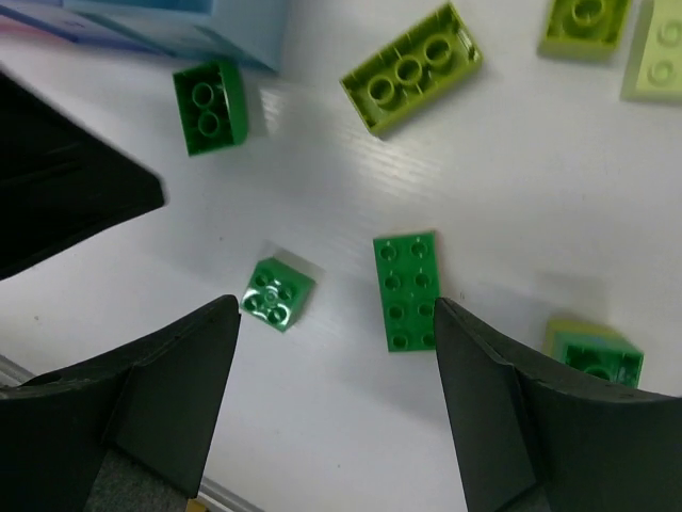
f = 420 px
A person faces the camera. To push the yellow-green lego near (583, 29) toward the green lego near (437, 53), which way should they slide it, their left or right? Right
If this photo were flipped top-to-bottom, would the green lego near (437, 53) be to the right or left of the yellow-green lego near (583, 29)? Left
